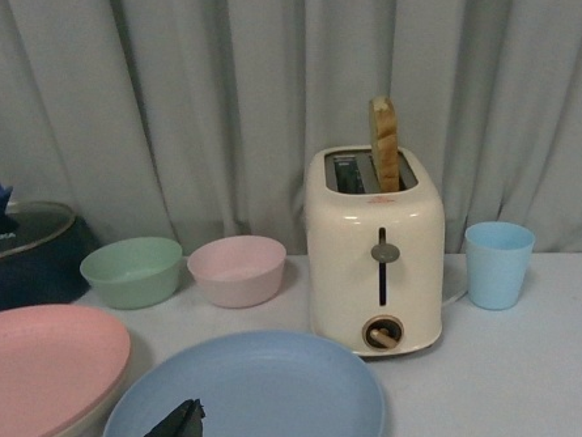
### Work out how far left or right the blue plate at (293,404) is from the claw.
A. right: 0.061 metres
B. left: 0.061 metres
B. left: 0.061 metres

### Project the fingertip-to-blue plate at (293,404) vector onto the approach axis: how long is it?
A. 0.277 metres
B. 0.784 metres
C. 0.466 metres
A. 0.277 metres

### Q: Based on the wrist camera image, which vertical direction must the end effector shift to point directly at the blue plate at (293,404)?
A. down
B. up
A. down

